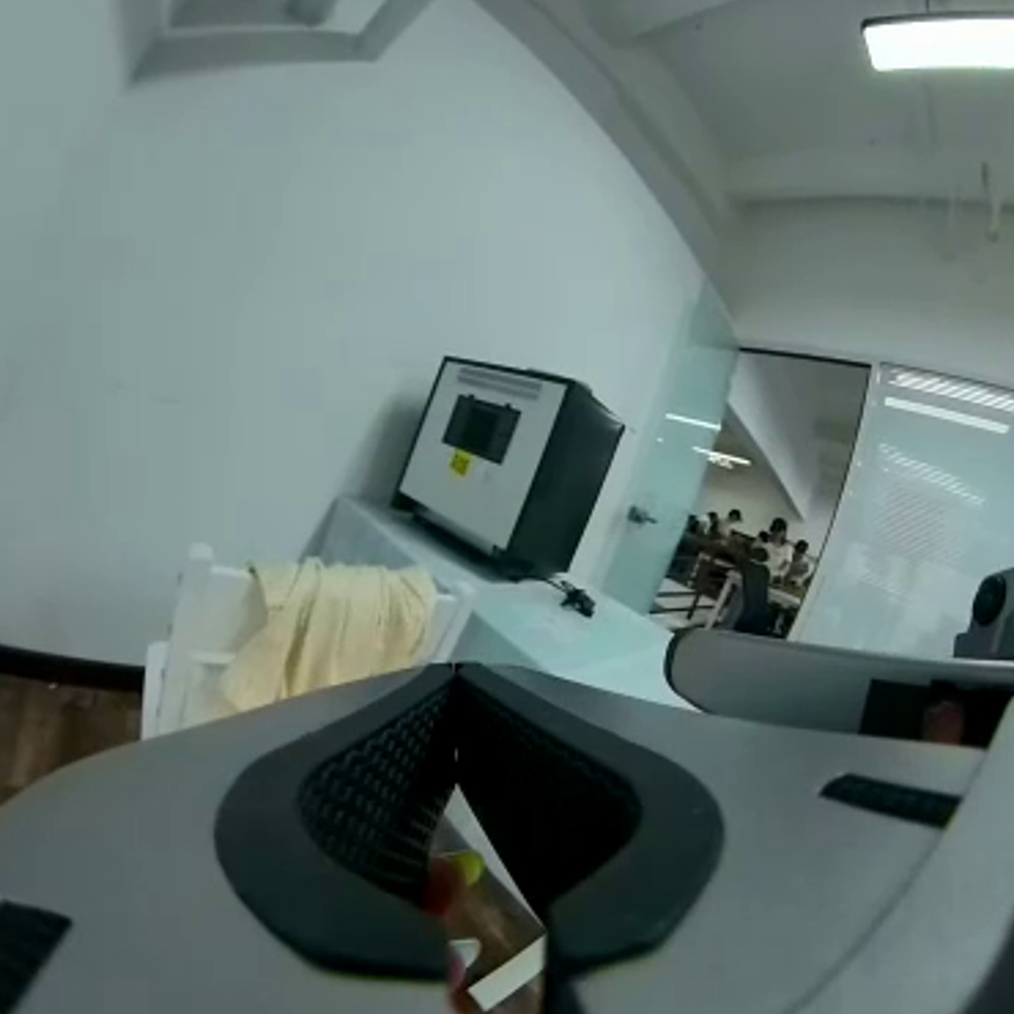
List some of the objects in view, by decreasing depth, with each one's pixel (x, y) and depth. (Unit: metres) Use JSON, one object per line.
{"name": "glass door", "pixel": [670, 470], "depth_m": 2.285}
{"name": "black and white machine", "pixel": [513, 464], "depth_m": 0.932}
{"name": "beige cloth", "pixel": [324, 626], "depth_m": 0.393}
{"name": "white chair", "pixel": [217, 607], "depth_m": 0.360}

